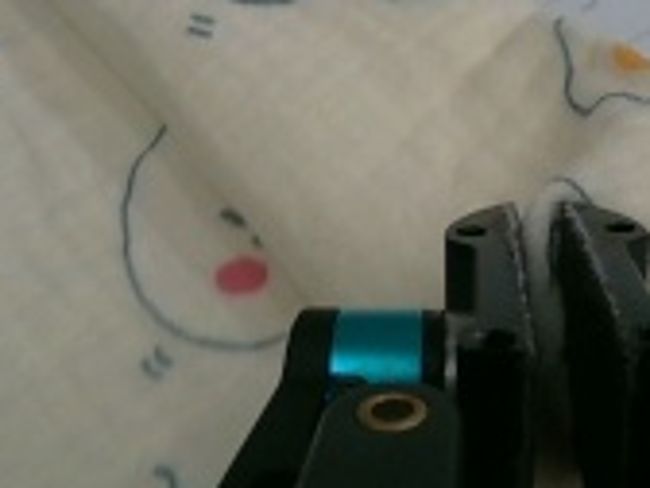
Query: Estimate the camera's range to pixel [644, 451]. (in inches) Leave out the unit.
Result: 2.9
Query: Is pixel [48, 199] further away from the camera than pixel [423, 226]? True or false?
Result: true
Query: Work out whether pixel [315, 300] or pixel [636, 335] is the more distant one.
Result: pixel [315, 300]
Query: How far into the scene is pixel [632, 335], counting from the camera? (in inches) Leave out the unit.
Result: 2.9
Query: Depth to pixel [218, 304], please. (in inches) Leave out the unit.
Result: 5.4
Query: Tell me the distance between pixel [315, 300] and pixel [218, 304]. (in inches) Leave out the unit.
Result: 0.8
